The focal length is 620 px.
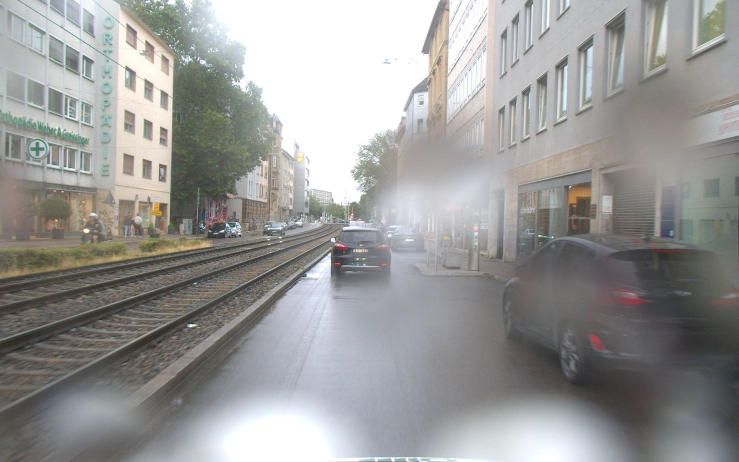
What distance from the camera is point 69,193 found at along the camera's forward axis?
41852 mm

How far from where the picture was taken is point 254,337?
868cm

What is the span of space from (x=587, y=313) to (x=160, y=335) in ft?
18.1

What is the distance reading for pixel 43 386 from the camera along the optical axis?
633 centimetres

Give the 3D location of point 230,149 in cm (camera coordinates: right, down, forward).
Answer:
(-1473, -749, 6317)

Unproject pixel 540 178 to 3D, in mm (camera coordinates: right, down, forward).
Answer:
(5835, -1651, 21935)

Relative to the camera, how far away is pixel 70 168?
4601cm

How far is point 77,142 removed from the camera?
43014 mm

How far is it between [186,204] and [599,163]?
65030mm

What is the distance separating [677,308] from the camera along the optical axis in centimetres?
571

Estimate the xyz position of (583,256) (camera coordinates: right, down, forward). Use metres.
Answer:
(2.17, 0.29, 6.46)

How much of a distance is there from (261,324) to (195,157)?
6855 cm

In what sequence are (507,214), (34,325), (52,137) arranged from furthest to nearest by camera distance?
(52,137), (507,214), (34,325)

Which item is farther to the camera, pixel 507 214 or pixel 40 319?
pixel 507 214

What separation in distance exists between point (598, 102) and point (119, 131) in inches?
1553

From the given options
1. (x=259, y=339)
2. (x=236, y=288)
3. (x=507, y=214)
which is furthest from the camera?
(x=507, y=214)

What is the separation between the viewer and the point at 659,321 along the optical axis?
5773 millimetres

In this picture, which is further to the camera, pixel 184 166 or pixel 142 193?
pixel 184 166

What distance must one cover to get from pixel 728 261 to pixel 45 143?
3883 centimetres

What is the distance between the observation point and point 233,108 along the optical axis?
67480mm

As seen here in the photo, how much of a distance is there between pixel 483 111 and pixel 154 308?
22928 mm

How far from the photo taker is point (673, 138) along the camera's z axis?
1267cm
